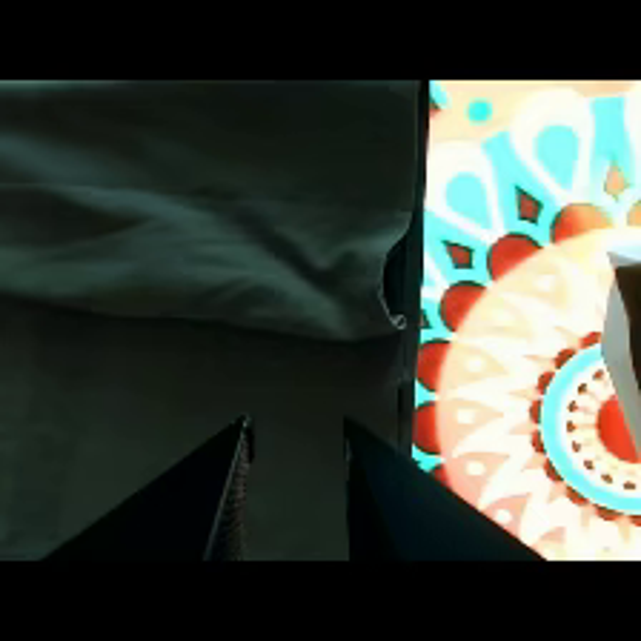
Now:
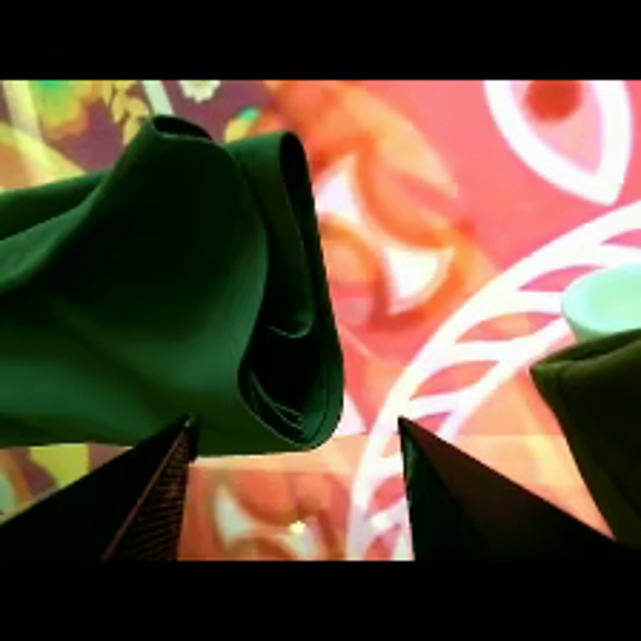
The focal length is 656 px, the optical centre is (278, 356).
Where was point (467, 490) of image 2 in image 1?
on the gripper
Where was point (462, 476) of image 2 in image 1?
on the gripper
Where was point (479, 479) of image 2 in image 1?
on the gripper
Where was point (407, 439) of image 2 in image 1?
on the gripper
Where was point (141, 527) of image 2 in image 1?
on the gripper
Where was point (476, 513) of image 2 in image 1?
on the gripper
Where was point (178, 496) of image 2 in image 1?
on the gripper
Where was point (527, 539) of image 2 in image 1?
on the gripper
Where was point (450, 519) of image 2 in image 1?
on the gripper
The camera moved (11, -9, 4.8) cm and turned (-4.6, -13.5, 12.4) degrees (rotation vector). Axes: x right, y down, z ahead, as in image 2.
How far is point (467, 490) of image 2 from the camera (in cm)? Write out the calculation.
In image 1: it moves with the camera, so can't triangulate
Depth ≈ 12.3 cm
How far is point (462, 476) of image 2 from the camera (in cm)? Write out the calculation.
In image 1: it moves with the camera, so can't triangulate
Depth ≈ 12.9 cm
